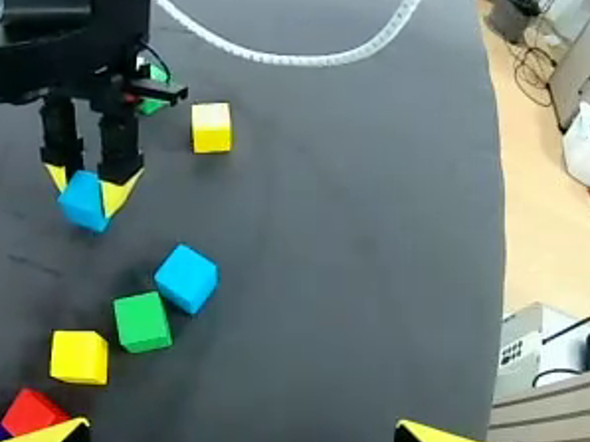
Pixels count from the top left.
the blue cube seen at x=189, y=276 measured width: 36 millimeters
